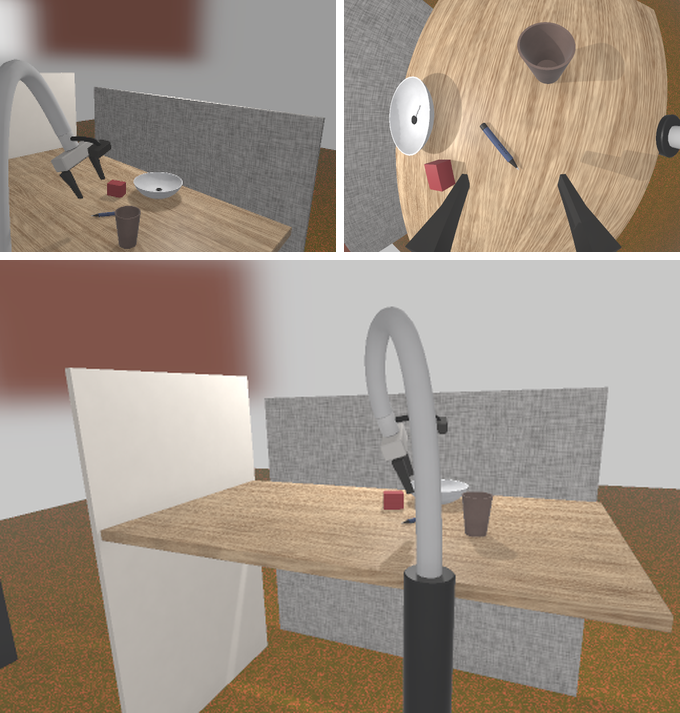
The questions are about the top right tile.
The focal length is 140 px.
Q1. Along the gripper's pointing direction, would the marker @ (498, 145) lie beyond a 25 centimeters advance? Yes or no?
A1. No

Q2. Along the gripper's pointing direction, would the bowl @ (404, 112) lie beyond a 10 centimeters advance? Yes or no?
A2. Yes

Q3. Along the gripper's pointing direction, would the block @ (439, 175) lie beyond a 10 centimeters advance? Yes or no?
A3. No

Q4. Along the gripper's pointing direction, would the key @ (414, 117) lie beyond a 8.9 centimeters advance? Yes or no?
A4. Yes

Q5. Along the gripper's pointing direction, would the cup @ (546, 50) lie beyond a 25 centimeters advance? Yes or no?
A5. No

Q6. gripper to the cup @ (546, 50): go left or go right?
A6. right

